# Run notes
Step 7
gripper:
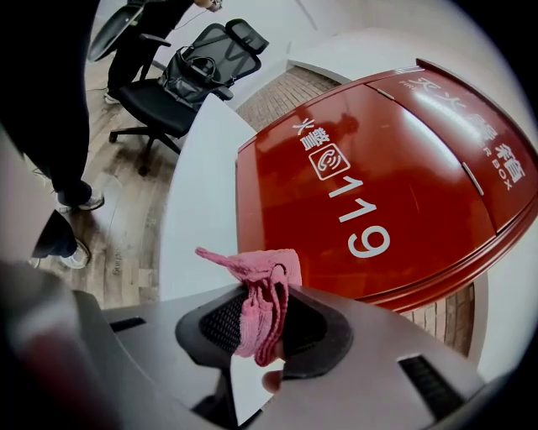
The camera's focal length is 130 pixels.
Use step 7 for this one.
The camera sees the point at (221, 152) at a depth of 25 cm.
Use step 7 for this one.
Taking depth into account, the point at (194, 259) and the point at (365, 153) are 23 cm apart.
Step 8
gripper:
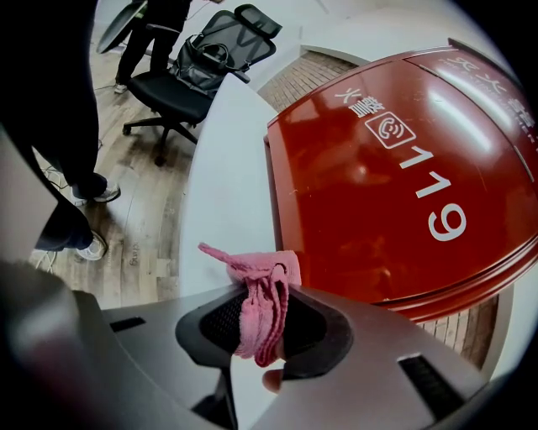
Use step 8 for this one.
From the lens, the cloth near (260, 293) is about 8 cm away.
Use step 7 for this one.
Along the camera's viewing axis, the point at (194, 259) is 14 cm out.
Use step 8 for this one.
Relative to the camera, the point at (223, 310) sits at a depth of 6 cm.
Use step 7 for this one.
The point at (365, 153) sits 11 cm from the camera.
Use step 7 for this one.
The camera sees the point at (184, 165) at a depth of 17 cm.
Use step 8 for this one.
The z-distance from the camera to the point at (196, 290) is 8 cm.
